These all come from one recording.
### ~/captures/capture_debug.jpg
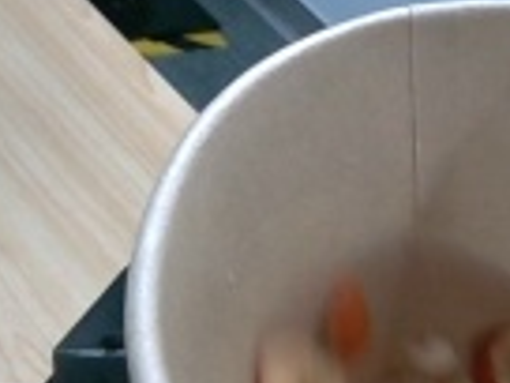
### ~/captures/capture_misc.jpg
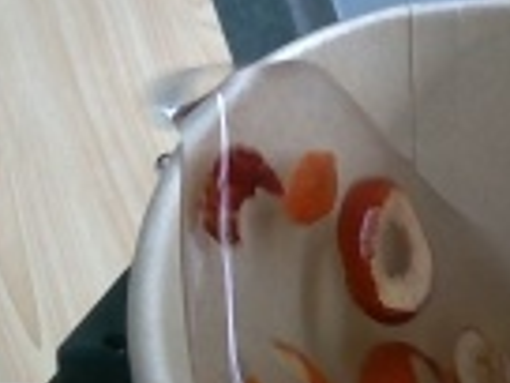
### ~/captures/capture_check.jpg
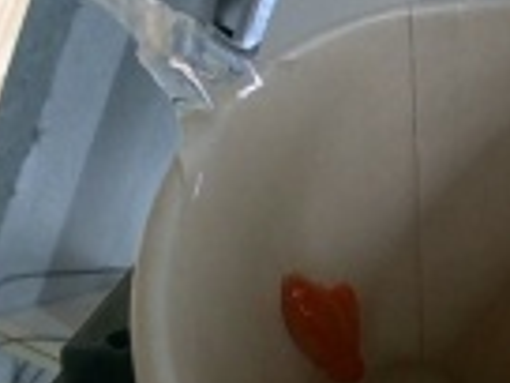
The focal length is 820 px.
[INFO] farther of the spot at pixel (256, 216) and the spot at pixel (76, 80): spot at pixel (76, 80)
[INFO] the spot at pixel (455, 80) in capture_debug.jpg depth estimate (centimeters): 10
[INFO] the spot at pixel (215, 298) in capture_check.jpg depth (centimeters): 9
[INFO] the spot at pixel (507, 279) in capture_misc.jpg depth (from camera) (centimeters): 12
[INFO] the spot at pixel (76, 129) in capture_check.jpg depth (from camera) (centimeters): 174
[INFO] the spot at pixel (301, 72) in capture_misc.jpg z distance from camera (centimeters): 9
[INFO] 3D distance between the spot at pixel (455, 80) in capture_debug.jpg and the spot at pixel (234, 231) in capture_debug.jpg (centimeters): 4
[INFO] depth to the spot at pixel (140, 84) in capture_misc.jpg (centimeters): 48
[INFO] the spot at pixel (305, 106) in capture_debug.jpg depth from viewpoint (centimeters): 9
